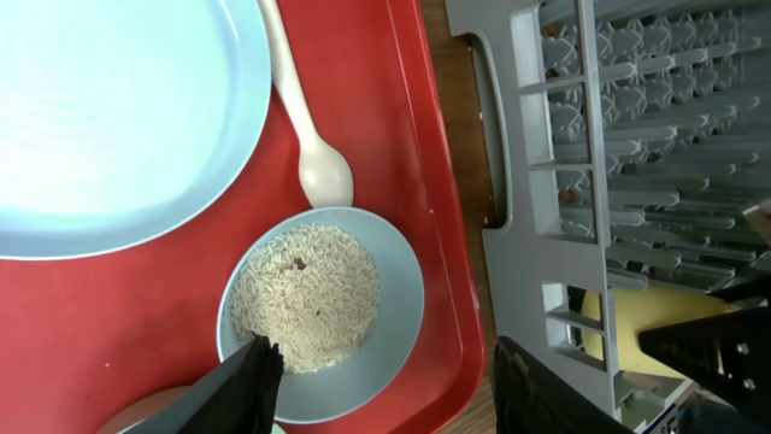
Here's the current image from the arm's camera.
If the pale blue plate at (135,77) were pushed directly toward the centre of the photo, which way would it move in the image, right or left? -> Right
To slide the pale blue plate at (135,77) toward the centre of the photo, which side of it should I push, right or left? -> Left
